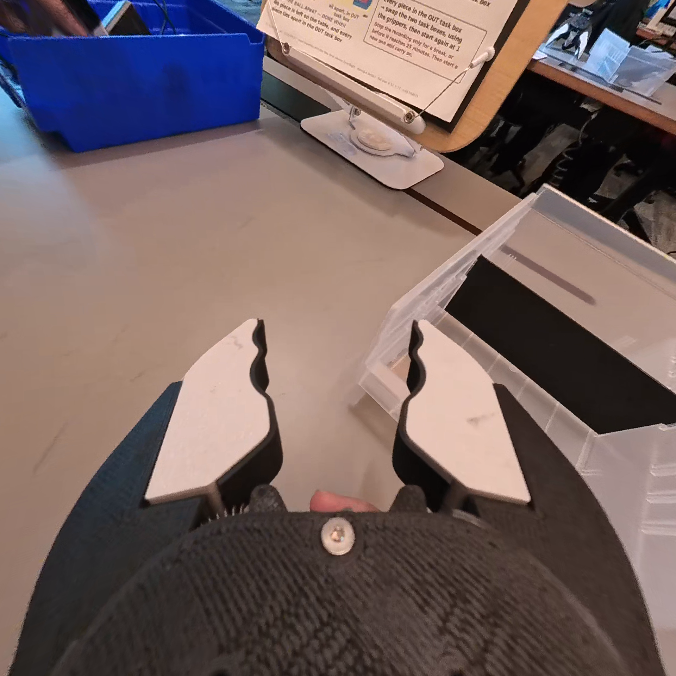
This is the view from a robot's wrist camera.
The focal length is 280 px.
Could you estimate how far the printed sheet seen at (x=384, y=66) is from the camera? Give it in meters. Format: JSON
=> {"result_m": 0.329}
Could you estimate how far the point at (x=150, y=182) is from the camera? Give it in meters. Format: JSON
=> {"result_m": 0.338}
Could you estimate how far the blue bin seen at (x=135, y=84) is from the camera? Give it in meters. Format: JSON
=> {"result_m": 0.326}
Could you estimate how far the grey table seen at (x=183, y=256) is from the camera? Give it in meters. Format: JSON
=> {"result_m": 0.290}
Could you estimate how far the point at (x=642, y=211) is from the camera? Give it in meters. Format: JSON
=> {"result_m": 2.280}
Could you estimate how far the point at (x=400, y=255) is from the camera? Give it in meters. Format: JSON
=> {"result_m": 0.358}
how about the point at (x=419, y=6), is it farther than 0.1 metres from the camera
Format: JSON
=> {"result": true}
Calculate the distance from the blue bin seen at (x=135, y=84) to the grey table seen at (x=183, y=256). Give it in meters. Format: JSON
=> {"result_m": 0.224}
